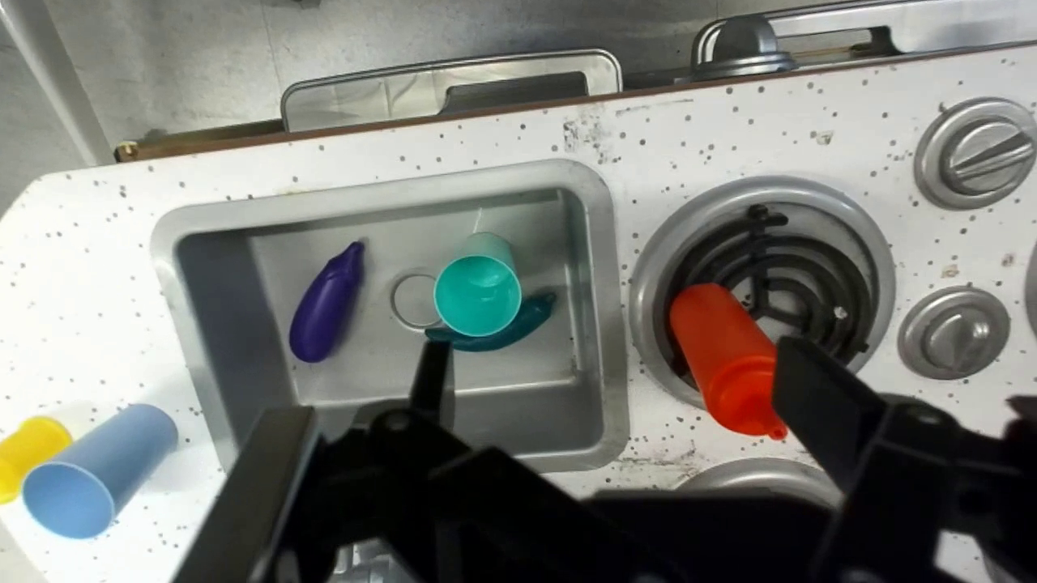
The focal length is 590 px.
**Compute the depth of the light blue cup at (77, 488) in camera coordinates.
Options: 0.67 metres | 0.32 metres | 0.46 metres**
0.32 metres

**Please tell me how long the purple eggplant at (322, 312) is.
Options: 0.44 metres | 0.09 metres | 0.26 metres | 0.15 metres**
0.09 metres

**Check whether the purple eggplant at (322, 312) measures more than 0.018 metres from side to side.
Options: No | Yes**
Yes

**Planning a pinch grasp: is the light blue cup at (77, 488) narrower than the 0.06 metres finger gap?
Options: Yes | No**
Yes

